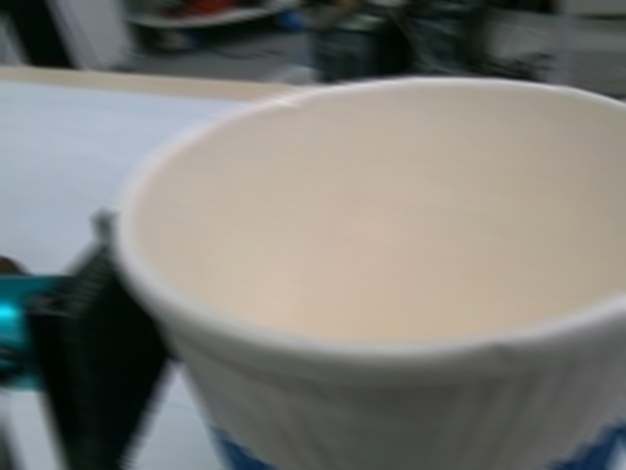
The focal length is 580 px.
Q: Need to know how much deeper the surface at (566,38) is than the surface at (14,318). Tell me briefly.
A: 145.2 centimetres.
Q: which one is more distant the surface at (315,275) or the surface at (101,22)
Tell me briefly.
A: The surface at (101,22) is farther.
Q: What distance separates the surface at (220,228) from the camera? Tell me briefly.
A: Maybe 9.9 centimetres.
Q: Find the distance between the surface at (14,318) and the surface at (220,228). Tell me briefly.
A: Around 3.4 centimetres.
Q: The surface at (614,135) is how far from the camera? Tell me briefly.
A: The camera is 9.1 centimetres from the surface at (614,135).
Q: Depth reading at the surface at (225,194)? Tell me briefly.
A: Roughly 10.1 centimetres from the viewpoint.
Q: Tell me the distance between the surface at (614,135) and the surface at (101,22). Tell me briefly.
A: About 240.2 centimetres apart.
